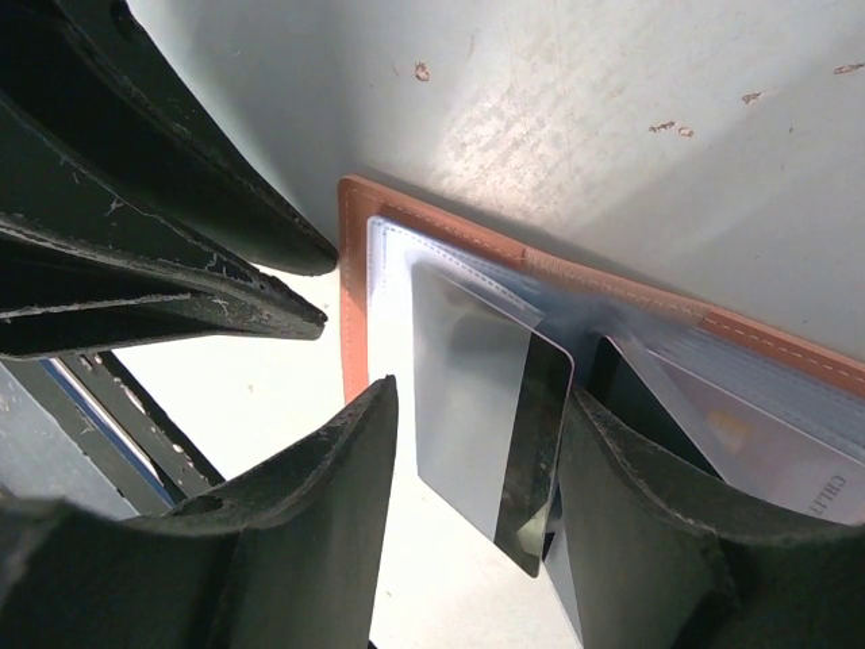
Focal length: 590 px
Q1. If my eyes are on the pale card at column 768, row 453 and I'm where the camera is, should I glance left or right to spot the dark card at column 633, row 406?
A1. left

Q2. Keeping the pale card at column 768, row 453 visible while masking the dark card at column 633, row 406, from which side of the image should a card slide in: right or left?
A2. left

